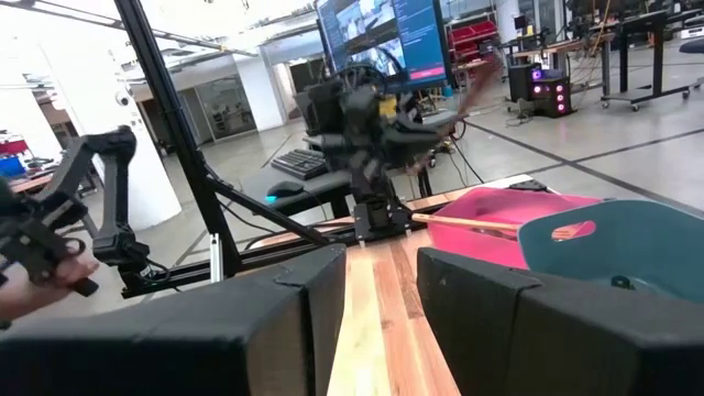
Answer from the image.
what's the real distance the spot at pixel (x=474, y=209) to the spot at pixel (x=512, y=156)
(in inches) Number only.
127.4
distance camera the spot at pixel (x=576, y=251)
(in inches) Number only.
19.5
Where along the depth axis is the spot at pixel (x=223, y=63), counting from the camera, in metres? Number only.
5.022
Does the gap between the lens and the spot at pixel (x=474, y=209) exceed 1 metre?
No
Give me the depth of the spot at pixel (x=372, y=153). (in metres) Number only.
0.541
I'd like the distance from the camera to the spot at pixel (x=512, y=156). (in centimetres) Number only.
367.6
